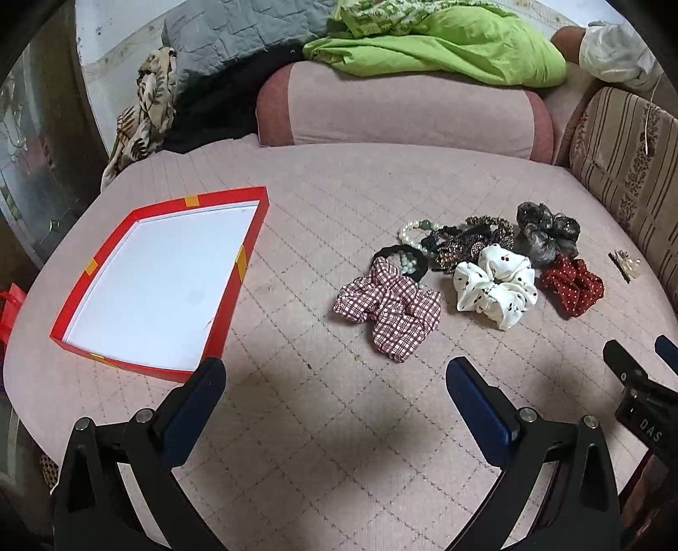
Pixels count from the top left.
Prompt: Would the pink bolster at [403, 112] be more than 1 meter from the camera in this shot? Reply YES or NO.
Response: NO.

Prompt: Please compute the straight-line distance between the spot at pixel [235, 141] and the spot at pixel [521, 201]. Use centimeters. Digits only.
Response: 65.2

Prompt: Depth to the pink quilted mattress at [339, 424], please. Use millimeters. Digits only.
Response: 160

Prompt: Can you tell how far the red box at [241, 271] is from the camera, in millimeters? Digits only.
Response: 247

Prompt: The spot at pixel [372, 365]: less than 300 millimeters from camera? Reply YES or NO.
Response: YES.

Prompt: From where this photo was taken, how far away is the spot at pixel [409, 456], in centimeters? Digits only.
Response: 14.1

